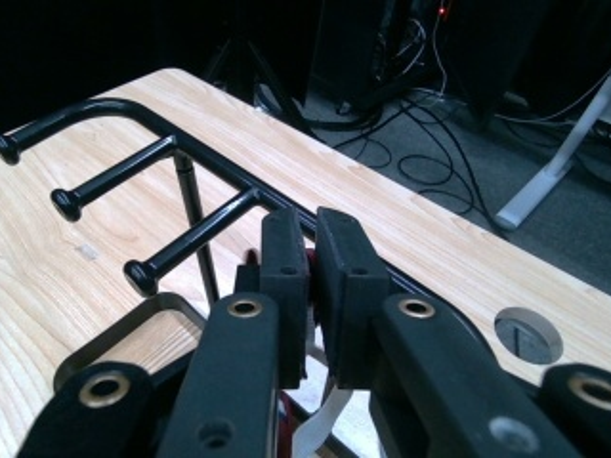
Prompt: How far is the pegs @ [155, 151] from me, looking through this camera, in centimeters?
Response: 15.5 cm.

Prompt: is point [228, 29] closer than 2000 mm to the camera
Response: Yep

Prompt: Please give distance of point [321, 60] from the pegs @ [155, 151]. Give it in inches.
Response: Somewhere around 59.8 in.

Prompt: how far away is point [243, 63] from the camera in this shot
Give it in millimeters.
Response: Roughly 1425 mm from the viewpoint.

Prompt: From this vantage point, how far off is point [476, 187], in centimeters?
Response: Around 146.8 cm.

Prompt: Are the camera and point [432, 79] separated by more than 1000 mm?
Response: Yep

